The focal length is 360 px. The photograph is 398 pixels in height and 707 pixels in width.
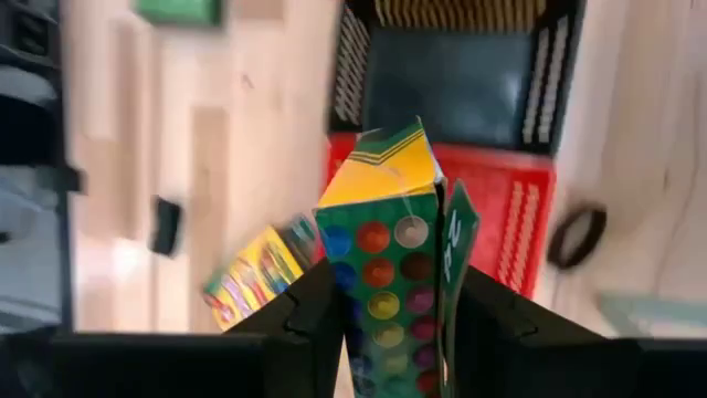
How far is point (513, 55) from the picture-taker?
275 millimetres

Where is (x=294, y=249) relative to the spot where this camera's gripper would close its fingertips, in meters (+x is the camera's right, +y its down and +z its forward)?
(-0.063, 0.023, 0.207)

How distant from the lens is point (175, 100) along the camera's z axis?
339 millimetres

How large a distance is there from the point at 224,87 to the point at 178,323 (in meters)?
0.240

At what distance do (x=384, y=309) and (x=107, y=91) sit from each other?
1.290 feet

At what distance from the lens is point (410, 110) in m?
0.295

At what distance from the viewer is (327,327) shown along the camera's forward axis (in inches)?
2.73

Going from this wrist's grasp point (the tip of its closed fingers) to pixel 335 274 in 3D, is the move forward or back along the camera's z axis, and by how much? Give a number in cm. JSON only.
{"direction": "back", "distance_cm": 2.7}

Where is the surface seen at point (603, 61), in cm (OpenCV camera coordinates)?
(18.4, -10.4, 26.5)

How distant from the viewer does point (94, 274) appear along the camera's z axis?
385mm

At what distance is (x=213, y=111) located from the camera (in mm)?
333

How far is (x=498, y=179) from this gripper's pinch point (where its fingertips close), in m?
0.166

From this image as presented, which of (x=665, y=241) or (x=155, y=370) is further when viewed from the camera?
(x=665, y=241)

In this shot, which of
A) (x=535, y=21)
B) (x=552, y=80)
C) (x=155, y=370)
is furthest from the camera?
(x=535, y=21)

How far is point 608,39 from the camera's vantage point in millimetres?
263

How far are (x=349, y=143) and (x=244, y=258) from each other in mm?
143

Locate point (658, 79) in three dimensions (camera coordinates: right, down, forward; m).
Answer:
(0.220, -0.089, 0.259)

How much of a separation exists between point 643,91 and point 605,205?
86 millimetres

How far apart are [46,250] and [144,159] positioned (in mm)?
169

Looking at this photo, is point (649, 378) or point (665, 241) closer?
point (649, 378)

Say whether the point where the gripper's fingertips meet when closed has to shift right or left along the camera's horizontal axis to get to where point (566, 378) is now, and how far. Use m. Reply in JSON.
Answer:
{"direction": "right", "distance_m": 0.017}

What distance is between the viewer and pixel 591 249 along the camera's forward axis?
28.1 centimetres

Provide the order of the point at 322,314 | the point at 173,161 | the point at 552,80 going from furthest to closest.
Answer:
1. the point at 173,161
2. the point at 552,80
3. the point at 322,314

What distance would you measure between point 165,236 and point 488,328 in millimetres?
348

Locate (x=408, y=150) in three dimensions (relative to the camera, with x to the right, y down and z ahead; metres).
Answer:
(0.015, -0.014, 0.102)

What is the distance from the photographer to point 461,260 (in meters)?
0.068

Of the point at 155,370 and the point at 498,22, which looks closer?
the point at 155,370
